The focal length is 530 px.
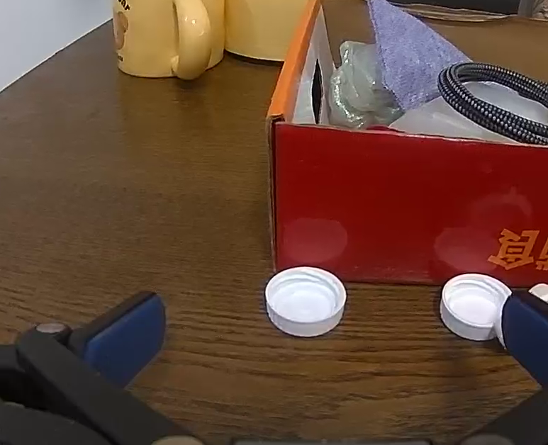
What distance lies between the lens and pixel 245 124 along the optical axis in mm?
344

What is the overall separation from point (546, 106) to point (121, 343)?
0.249m

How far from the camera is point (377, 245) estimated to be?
0.203 meters

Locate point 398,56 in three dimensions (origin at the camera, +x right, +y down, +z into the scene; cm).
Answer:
(6.9, -9.2, 27.8)

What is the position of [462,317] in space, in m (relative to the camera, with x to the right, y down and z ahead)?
(0.070, 0.037, 0.188)

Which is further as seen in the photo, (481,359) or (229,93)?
(229,93)

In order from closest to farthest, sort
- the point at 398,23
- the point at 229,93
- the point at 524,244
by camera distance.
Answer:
the point at 524,244 < the point at 398,23 < the point at 229,93

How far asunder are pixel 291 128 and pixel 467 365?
0.107 metres

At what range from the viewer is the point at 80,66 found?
0.442 meters

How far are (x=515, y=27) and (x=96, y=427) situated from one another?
1.281 feet

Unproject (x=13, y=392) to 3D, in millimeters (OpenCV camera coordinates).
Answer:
(-50, 33, 89)

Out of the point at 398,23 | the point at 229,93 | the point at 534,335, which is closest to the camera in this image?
the point at 534,335

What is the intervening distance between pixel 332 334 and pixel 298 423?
0.042 metres

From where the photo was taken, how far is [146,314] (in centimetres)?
13.3

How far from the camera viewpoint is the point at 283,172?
7.41 inches

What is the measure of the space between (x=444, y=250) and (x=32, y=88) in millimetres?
361

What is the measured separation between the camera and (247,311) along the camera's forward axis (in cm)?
20.7

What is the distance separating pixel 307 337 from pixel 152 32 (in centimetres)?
29.1

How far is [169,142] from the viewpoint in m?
0.323

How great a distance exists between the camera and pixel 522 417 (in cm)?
6.6

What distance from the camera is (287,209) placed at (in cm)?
19.8

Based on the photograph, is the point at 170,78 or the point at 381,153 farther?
the point at 170,78

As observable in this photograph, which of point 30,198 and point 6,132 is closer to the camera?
point 30,198
